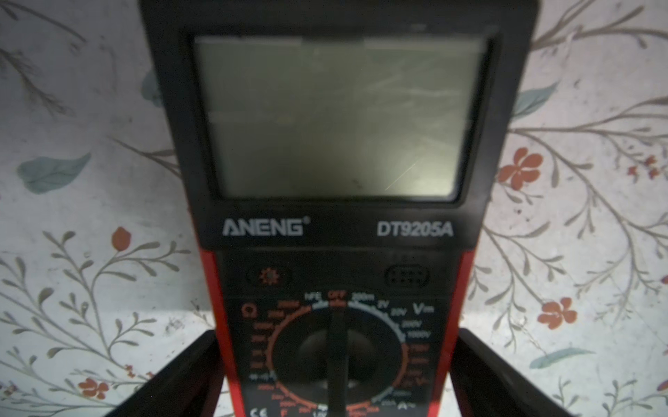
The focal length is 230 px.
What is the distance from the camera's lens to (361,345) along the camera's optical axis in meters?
0.077

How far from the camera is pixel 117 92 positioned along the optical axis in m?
0.081

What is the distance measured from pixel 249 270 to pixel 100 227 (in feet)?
0.261

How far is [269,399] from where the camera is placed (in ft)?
0.282

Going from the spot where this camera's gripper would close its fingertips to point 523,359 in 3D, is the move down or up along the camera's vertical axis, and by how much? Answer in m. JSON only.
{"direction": "down", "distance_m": 0.022}

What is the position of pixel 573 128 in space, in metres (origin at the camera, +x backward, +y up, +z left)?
(-0.083, 0.027, -0.086)

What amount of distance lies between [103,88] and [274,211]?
0.254 ft

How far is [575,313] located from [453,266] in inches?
3.74

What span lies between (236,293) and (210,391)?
0.048 meters

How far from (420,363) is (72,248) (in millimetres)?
148

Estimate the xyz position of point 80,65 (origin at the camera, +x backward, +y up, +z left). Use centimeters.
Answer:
(-7.8, 4.5, 8.5)

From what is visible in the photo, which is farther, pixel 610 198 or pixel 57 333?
pixel 57 333

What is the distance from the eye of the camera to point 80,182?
0.092m

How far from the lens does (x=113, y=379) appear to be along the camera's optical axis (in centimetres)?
12.7

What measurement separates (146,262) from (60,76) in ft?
0.227

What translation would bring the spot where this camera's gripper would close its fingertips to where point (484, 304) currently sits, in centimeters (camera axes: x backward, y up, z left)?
(-1.4, 0.8, -7.0)

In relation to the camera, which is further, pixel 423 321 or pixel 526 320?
pixel 526 320

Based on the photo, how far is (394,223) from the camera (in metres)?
0.063

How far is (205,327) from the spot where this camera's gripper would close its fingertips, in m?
0.066

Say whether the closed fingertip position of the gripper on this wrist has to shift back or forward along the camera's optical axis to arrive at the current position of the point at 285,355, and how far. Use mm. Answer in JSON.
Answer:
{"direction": "back", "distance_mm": 17}

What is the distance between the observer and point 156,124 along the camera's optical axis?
8.4 centimetres

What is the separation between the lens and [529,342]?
116 mm

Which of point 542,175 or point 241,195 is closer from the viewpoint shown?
point 241,195

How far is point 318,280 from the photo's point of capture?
2.71 inches

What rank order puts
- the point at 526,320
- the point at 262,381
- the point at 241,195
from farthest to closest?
the point at 526,320 → the point at 262,381 → the point at 241,195

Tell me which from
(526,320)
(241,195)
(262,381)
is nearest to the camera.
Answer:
(241,195)

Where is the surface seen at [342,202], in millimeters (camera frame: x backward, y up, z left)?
(-61, 1, -2)
